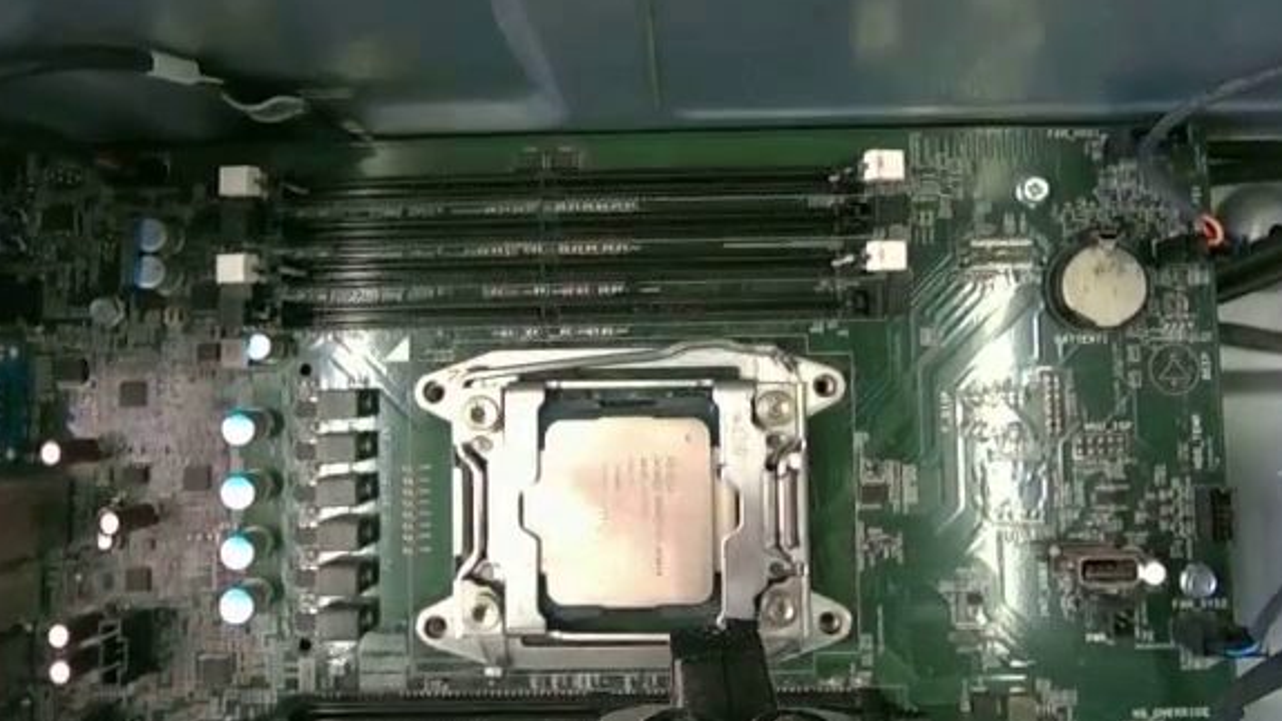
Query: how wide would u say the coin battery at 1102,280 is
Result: It measures about 2.3 cm.
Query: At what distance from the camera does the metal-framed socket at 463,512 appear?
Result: That's 20.8 cm.
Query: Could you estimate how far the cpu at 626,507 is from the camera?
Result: Around 20.4 cm.
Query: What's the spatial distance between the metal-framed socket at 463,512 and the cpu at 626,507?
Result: About 3.9 cm apart.
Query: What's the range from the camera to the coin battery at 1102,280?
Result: The depth is 20.8 cm.
